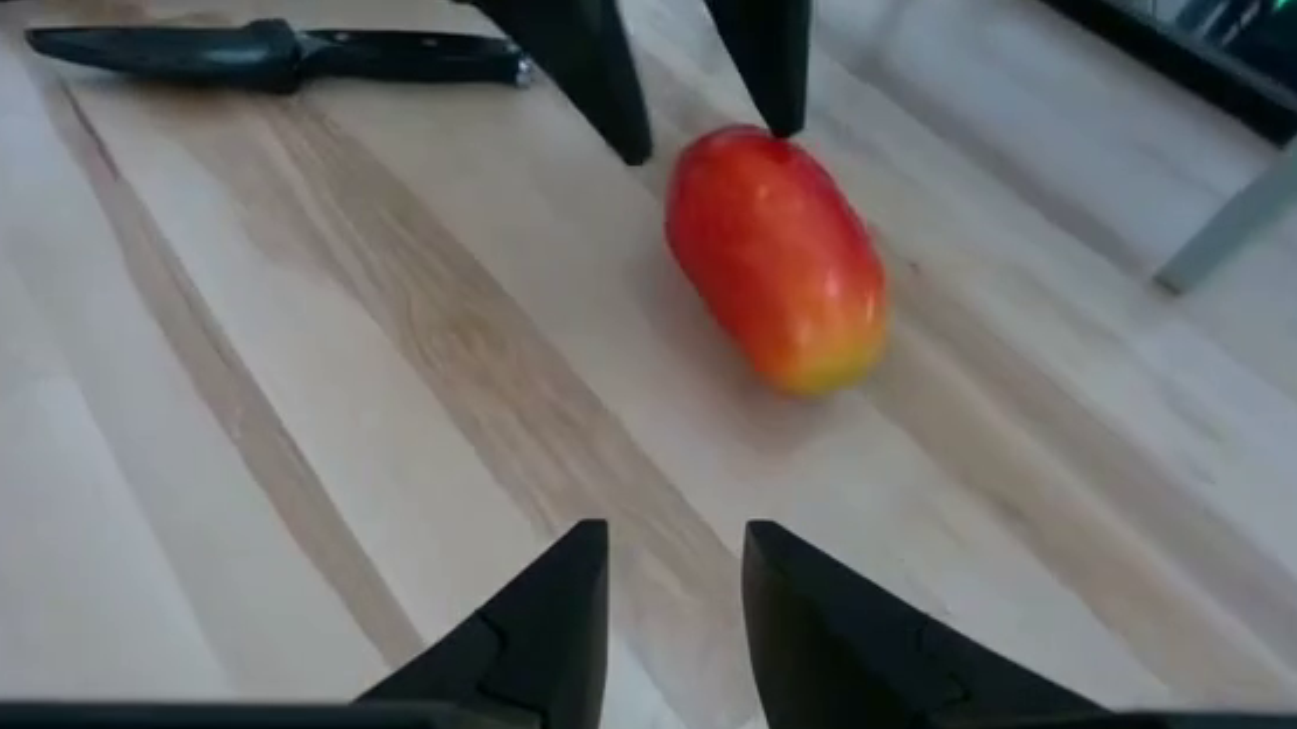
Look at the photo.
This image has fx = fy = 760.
Question: Is the claim 'the knife near <260, 57> is not on the left side of the photo' correct?
Answer: no

Question: If someone who confuses left with right were asked to point at the object on the left here, which would they point at, the large red fruit near <770, 241> or the knife near <260, 57>?
Answer: the large red fruit

